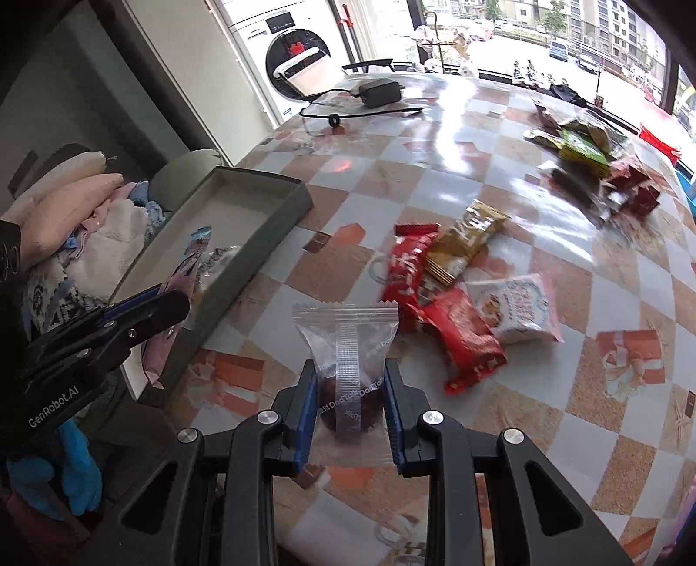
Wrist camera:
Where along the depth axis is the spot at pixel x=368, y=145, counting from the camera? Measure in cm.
I'd say 32.2 cm.

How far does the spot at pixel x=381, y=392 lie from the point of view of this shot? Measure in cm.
That's 10.7 cm.

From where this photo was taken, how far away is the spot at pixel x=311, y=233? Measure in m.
Estimated at 0.269 m.

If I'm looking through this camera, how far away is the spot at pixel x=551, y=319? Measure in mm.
The depth is 152 mm.

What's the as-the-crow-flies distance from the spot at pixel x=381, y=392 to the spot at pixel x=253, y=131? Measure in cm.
Roughly 116.7 cm in a straight line.

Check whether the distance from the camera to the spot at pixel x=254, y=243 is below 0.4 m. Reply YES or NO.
YES

